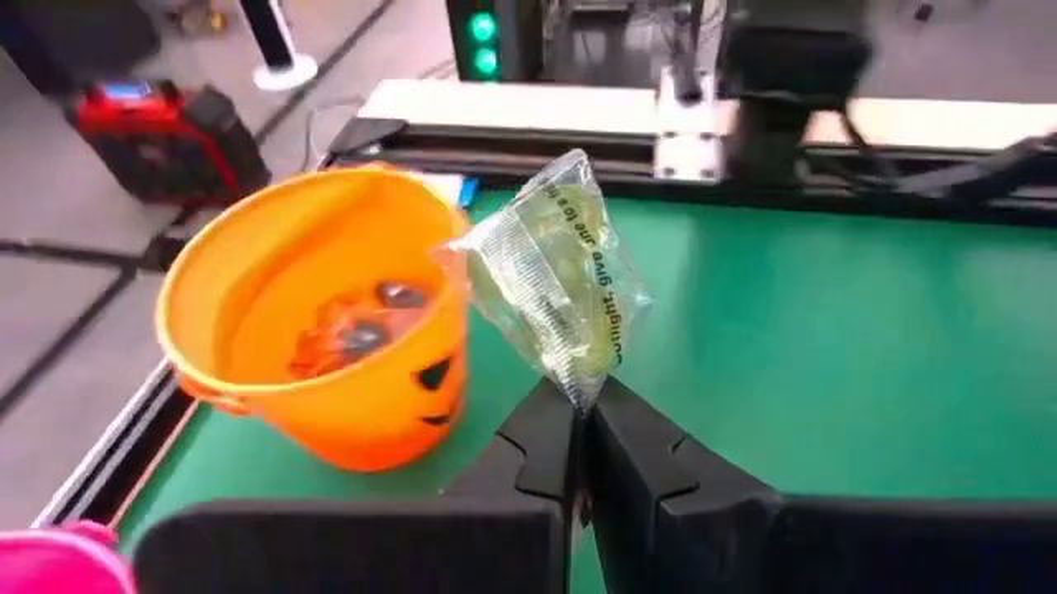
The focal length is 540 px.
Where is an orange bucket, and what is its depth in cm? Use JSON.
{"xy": [306, 330], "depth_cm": 31.3}
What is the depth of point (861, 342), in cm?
33.0
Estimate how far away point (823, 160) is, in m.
0.41
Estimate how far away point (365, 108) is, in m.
0.56
